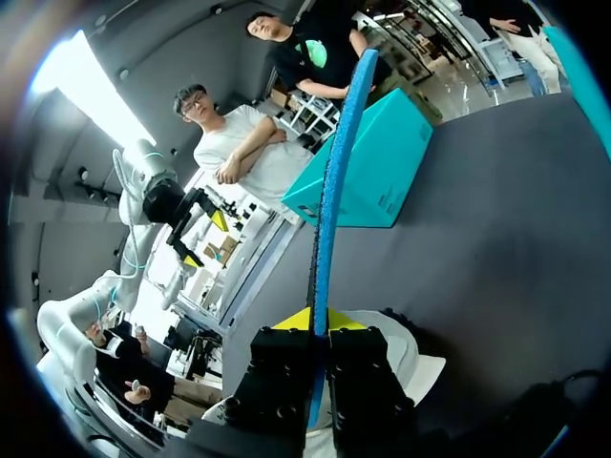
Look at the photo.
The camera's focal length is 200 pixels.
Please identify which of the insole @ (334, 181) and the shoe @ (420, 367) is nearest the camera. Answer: insole
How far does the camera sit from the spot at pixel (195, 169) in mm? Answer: 3837
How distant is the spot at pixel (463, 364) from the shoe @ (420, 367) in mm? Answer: 44
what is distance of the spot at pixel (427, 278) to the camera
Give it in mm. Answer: 219
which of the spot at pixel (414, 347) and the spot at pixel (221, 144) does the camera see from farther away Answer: spot at pixel (221, 144)
